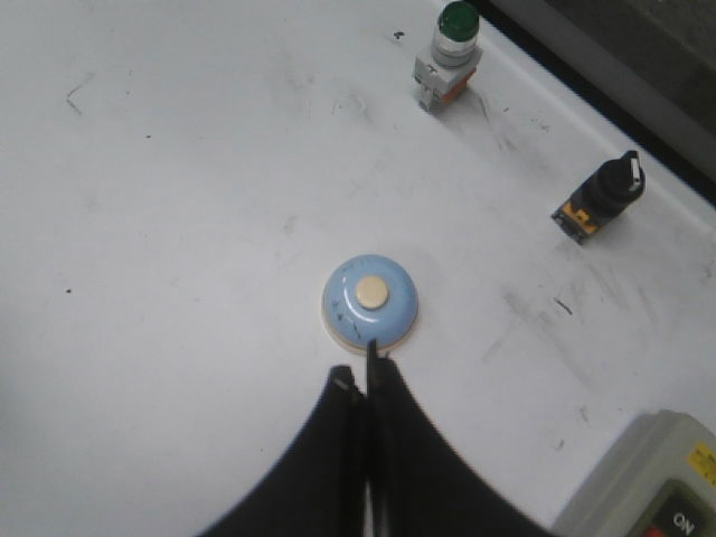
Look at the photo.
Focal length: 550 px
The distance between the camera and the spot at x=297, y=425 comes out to 338mm.
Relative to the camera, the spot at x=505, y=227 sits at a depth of 382mm.
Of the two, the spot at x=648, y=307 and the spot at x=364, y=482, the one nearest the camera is the spot at x=364, y=482.
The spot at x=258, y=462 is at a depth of 331mm.
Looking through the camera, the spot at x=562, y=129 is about 407mm away.
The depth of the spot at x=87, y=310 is 353mm.
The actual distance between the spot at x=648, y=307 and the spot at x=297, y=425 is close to 242mm.
